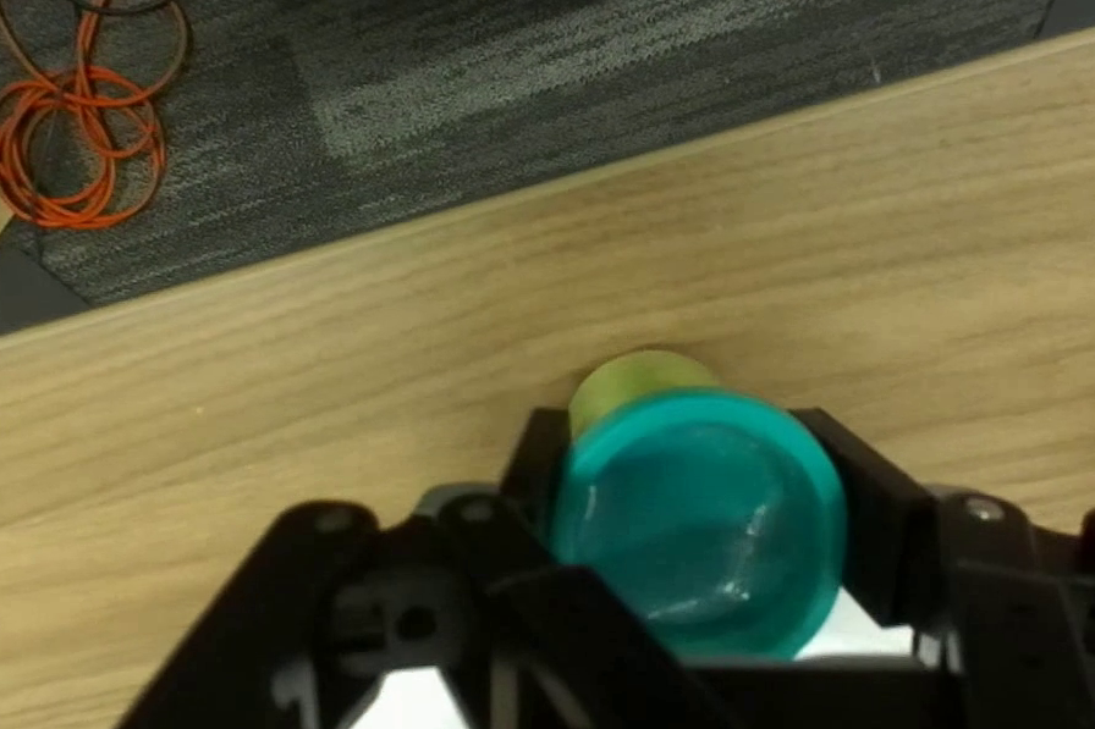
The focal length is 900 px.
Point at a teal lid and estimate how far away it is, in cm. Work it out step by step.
Location: (702, 502)
Edge pixels: (596, 423), (828, 611)
Span in the image = sqrt((828 - 596)^2 + (611 - 423)^2) = 299 px
True span: about 5.0 cm
Depth = focal length * true span / span in the image = 900 * 5.0 / 299 = 15.1 cm
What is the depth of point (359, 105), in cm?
124.1
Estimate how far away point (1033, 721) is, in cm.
7.8
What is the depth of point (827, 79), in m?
1.22
